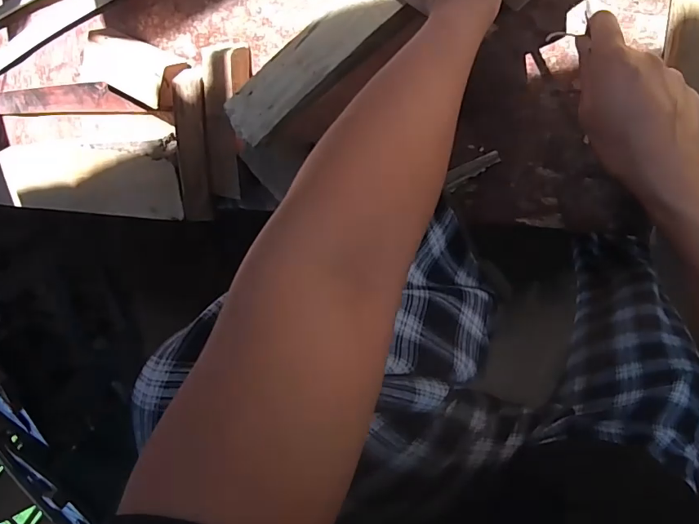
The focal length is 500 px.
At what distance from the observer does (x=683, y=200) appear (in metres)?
0.230

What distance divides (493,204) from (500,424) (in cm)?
22.2

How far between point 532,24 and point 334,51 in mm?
176

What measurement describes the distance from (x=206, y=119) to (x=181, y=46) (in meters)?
0.112

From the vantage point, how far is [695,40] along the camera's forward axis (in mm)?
303

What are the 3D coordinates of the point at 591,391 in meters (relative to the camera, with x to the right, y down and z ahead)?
(0.231, 0.132, 0.440)

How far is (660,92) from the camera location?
0.237 m

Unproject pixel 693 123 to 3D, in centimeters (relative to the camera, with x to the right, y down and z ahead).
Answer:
(20.1, -8.4, 24.0)

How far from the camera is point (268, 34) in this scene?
1.698 ft

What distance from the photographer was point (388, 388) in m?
0.271

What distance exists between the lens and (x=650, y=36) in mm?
343

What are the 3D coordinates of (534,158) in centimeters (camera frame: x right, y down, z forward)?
(17.6, -10.1, 45.5)

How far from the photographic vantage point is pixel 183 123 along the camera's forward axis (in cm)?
55.8

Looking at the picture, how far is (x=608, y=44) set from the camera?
252 mm

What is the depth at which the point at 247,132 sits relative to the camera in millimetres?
468
